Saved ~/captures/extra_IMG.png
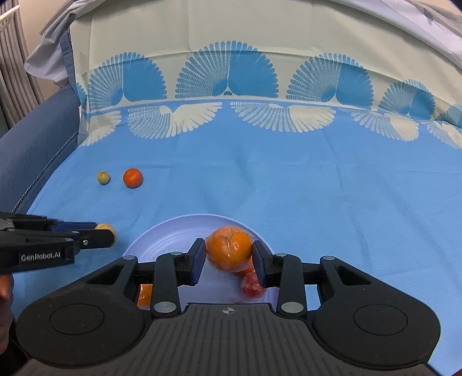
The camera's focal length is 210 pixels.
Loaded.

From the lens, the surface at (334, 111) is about 0.502 m away.
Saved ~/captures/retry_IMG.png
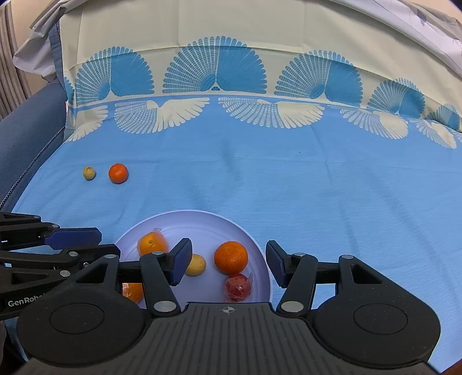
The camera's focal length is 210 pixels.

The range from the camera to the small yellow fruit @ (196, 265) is 0.230 m.
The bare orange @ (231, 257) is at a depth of 0.225 m.
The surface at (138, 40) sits 0.430 m from the camera.
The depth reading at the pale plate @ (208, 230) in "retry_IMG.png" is 0.272 m.
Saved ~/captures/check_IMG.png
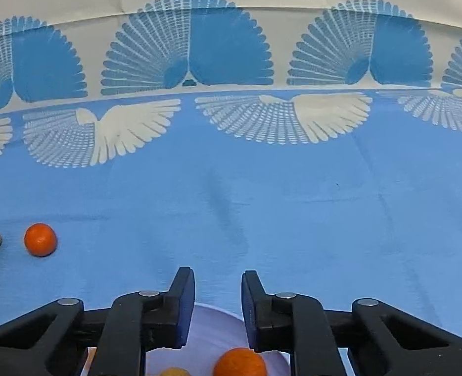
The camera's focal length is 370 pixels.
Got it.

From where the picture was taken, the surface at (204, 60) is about 0.565 m away.
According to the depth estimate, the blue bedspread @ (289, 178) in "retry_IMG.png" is 0.341 m from the camera.
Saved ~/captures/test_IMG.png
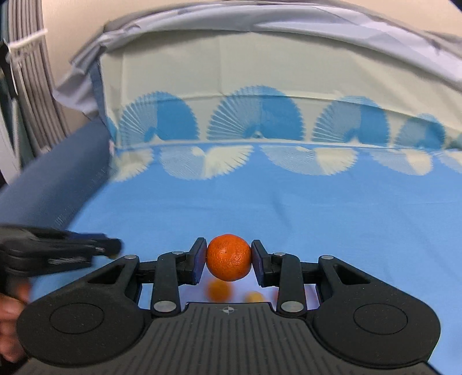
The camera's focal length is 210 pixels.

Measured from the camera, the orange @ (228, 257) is 0.124 m away.
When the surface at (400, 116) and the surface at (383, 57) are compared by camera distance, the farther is the surface at (400, 116).
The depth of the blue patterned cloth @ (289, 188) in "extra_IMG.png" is 0.335 m.
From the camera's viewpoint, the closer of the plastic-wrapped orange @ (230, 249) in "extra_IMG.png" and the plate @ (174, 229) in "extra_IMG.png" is the plastic-wrapped orange.
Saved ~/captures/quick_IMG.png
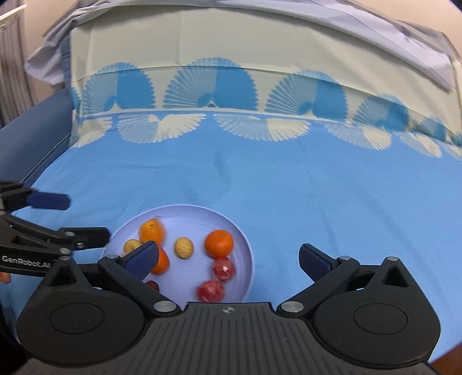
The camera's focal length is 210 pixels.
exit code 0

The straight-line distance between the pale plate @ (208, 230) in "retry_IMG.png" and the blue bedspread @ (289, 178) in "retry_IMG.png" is 0.159 m.
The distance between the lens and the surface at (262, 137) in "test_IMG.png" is 0.603 m.
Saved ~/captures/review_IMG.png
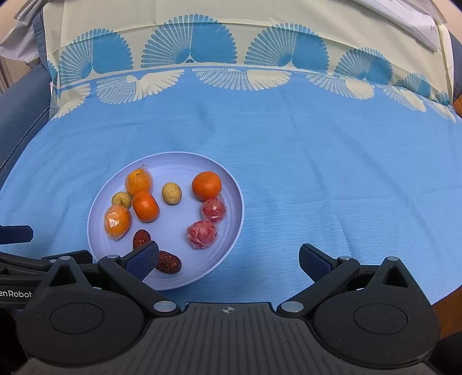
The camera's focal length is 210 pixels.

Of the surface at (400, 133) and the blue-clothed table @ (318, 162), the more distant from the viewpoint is the surface at (400, 133).
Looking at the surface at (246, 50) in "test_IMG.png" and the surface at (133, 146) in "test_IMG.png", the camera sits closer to the surface at (246, 50) in "test_IMG.png".
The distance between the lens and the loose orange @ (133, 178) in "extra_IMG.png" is 0.366 m.
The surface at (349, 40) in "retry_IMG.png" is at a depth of 0.418 m.
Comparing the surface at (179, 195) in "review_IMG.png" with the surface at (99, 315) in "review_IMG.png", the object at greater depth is the surface at (179, 195) in "review_IMG.png".
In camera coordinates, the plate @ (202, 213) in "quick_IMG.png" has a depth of 0.310 m.
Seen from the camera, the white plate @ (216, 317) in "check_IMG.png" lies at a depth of 0.270 m.
